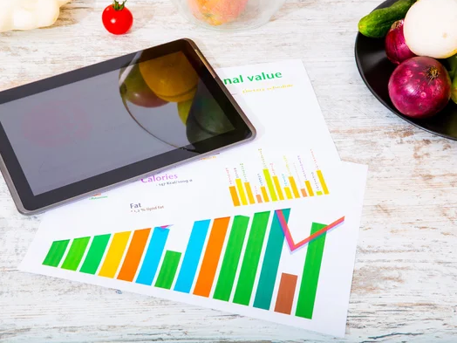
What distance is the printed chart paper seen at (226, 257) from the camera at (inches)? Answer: 29.1
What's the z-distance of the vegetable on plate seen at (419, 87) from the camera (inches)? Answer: 31.1
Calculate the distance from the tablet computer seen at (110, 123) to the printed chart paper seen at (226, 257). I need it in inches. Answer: 7.3
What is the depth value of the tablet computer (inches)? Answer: 31.7
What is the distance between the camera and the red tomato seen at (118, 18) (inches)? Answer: 34.9
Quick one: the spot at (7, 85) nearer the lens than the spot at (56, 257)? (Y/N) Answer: N.
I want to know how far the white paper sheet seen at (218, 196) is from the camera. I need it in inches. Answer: 30.7
